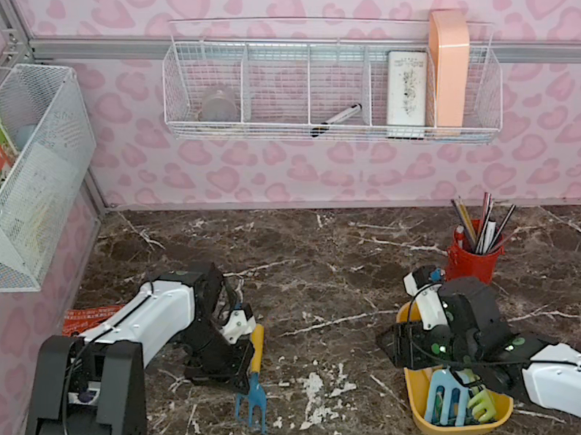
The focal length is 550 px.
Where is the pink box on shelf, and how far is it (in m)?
(449, 31), 0.831 m
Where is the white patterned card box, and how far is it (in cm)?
(406, 71), 93.2 cm
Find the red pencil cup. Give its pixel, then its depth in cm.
(485, 264), 105.0 cm
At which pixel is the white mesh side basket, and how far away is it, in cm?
(19, 243), 72.8 cm
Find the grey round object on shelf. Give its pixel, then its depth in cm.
(218, 109), 98.1 cm
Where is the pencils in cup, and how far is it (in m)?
(484, 235), 1.047 m
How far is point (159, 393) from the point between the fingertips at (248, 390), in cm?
16.7
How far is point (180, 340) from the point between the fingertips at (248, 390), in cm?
18.8
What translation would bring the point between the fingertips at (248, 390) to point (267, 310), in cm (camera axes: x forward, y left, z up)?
15.2, -1.3, 11.7
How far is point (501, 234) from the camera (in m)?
1.02
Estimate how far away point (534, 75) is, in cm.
103.4
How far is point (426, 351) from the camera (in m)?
0.80
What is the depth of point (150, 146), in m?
1.15
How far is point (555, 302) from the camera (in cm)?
106.6
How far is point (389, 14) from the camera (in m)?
0.95
